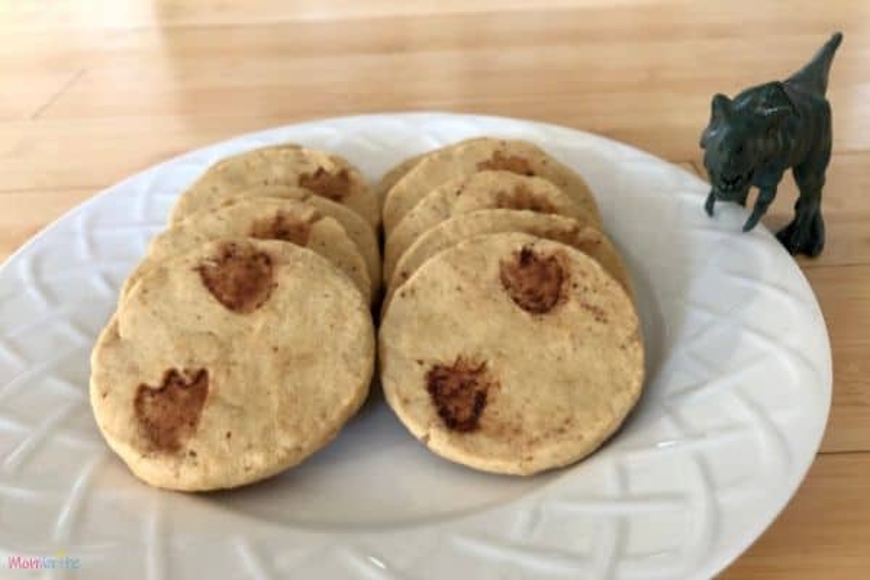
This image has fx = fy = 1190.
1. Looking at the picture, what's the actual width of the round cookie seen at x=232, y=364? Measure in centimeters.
Approx. 7.7 cm.
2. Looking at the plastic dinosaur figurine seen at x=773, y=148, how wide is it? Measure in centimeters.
Approx. 3.7 cm.
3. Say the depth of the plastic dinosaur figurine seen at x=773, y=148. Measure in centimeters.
Approx. 34.2 cm.
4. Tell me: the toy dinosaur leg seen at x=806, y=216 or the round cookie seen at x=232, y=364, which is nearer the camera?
The round cookie.
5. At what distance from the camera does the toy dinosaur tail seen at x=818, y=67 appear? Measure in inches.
Approx. 14.5 in.
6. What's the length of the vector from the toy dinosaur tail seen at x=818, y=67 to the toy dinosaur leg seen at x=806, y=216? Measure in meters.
Approx. 0.047 m.
